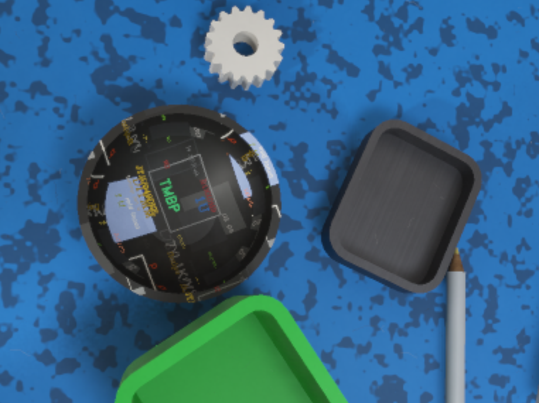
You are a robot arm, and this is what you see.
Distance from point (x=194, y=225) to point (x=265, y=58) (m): 0.084
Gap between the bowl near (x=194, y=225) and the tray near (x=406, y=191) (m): 0.027
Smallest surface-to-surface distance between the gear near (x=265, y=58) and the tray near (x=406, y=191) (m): 0.054
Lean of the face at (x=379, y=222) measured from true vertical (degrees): 90
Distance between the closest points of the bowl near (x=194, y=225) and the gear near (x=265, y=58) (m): 0.023
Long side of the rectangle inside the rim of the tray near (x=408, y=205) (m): 0.065
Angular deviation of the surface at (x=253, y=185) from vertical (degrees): 37
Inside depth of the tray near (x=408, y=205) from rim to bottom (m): 0.014
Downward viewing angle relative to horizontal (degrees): 79
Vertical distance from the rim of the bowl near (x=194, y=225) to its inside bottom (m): 0.027
